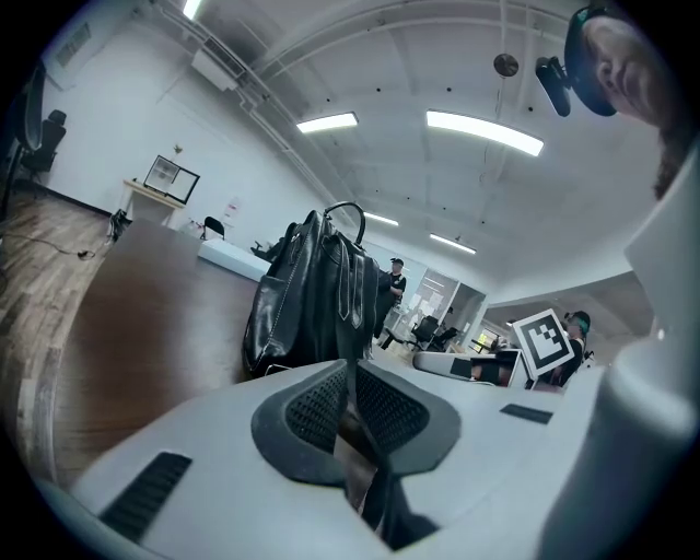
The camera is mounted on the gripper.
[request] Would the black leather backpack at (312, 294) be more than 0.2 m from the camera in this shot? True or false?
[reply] True
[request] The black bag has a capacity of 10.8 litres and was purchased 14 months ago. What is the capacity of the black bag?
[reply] The capacity of the black bag is 10.8 litres.
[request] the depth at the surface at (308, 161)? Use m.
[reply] 3.78 m
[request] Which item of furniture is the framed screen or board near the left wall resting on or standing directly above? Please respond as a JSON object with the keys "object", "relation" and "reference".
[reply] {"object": "framed screen or board", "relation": "on", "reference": "table"}
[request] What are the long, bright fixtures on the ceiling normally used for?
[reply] Lighting the room
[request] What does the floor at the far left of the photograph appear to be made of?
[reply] Wood or wood-look planks
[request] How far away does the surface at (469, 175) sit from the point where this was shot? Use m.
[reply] 2.62 m
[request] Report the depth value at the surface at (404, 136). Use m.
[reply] 2.56 m
